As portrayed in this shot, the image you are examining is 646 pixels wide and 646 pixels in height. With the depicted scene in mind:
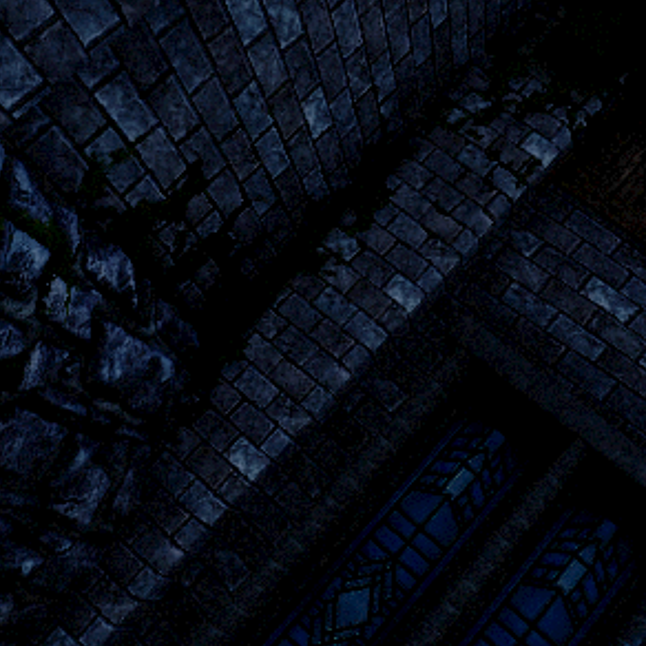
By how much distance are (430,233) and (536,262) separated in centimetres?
81

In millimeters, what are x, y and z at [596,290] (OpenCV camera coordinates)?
(1964, -232, 4819)

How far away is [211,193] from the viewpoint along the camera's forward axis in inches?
176

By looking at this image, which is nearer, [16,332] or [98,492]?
[16,332]

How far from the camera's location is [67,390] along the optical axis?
3940 millimetres

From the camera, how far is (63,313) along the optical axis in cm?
366

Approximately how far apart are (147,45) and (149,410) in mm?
2051

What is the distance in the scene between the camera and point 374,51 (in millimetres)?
4726

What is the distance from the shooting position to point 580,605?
14.3 ft

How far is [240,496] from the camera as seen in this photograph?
4.60 metres

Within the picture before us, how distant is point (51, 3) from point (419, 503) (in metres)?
3.50

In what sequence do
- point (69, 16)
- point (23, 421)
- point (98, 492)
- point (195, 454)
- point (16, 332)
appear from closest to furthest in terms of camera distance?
point (69, 16) < point (16, 332) < point (23, 421) < point (98, 492) < point (195, 454)

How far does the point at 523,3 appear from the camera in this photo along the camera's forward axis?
5.65 m

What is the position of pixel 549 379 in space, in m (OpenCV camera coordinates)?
(1.52, 0.38, 4.52)

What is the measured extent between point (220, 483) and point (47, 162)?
2.06 meters

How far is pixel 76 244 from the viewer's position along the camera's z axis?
379 centimetres

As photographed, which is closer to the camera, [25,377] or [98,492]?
[25,377]

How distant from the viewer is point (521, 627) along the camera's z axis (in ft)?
14.4

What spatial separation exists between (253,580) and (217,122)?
2.69 meters

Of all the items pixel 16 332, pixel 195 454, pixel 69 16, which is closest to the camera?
pixel 69 16

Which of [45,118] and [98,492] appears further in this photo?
[98,492]

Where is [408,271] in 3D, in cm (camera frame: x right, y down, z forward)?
(62, -35, 489)

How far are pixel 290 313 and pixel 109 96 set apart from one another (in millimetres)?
1815
